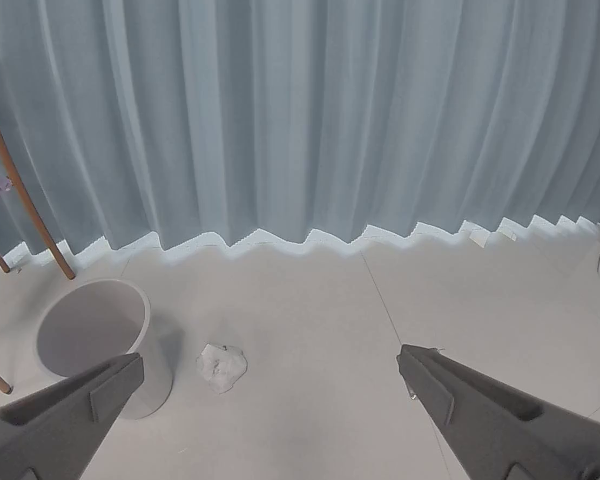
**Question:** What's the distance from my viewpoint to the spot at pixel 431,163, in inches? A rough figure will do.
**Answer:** approx. 31 in

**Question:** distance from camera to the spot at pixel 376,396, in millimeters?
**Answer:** approx. 561 mm

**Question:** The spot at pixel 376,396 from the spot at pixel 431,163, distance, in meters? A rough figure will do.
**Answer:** approx. 0.65 m

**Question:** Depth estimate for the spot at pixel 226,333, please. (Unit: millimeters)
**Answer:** approx. 671 mm

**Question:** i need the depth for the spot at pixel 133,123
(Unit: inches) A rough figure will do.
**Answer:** approx. 23 in

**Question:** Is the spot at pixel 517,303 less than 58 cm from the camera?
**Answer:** no

